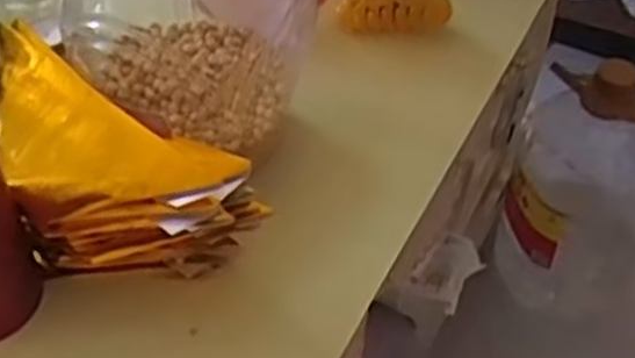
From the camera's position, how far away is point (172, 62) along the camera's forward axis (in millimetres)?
606

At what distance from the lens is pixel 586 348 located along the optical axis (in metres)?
1.188

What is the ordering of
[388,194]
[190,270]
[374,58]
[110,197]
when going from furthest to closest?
1. [374,58]
2. [388,194]
3. [190,270]
4. [110,197]

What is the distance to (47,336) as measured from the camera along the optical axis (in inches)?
21.03

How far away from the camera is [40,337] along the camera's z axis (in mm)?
533

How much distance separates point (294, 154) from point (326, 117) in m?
0.041

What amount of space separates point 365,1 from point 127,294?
0.288 m

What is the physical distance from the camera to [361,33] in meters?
0.699

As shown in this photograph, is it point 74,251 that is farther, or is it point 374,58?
point 374,58

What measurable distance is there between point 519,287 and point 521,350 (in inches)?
6.36

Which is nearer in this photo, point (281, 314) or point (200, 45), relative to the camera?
point (281, 314)

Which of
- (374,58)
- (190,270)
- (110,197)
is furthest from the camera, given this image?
(374,58)

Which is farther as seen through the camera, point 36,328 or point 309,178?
point 309,178

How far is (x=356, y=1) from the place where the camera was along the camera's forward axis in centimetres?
69.5

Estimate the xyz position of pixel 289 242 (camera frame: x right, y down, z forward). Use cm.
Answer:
(-1.7, 3.9, 57.2)

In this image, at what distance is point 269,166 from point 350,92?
0.295 feet

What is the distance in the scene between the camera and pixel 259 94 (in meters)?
0.598

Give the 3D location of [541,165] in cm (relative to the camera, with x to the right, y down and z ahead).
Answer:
(28.6, -1.7, 118.1)

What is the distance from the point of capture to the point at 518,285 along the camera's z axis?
111.2 cm

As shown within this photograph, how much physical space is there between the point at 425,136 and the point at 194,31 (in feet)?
0.569

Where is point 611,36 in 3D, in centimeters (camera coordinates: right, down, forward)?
(44.9, -21.7, 140.2)

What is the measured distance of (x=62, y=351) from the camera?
1.744ft

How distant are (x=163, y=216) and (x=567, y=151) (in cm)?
77.4
